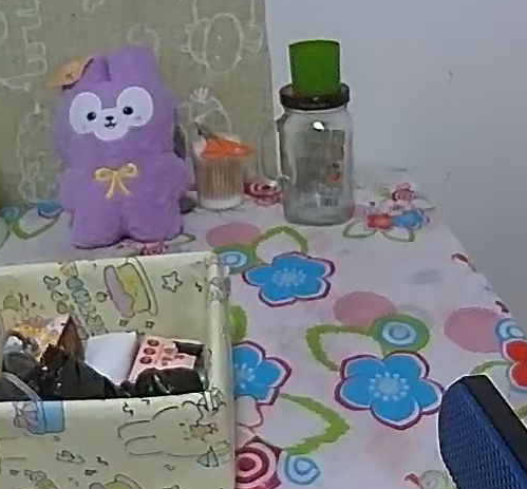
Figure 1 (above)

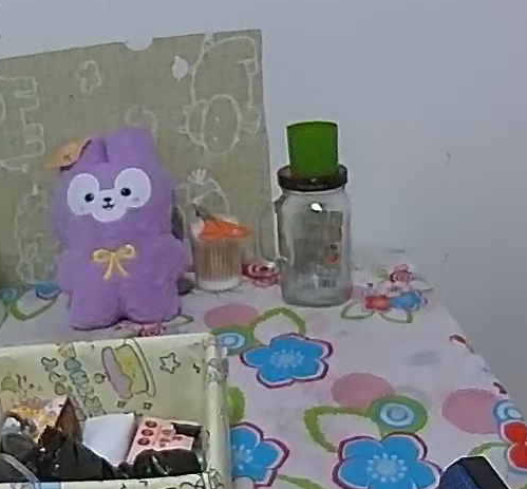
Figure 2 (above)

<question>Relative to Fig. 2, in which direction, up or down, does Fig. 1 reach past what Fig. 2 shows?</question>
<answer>down</answer>
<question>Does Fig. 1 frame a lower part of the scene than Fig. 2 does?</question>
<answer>yes</answer>
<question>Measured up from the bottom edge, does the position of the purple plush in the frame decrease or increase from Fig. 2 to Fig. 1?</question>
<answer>increase</answer>
